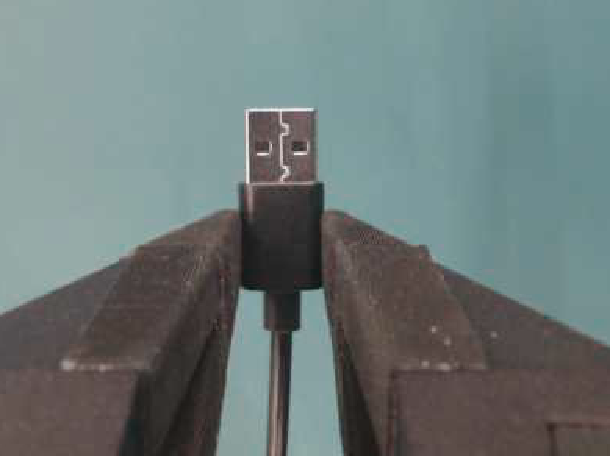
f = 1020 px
<question>Estimate depth: the spot at pixel [169, 58].</question>
<answer>23.2 centimetres</answer>
<question>Where along the depth axis is the spot at pixel [474, 85], counting from the camera?</question>
<answer>23.6 centimetres</answer>
<question>When you look at this photo, can you tell me which of the two, the spot at pixel [482, 422] or the spot at pixel [520, 17], is positioned farther away from the camera that took it?</question>
<answer>the spot at pixel [520, 17]</answer>
<question>What distance is the spot at pixel [513, 278] from the camera at?</question>
<answer>24.0 centimetres</answer>
<question>The spot at pixel [444, 35] and the spot at pixel [318, 50]: distance?</question>
<answer>2.9 centimetres</answer>
<question>Distance of the spot at pixel [318, 50] from camera < 60 centimetres?</question>
<answer>yes</answer>
<question>What's the length of the vector from the spot at pixel [513, 278] to the spot at pixel [520, 17]?</question>
<answer>6.1 centimetres</answer>
<question>How far is the spot at pixel [169, 58] away from the spot at pixel [482, 422]?</question>
<answer>16.8 centimetres</answer>
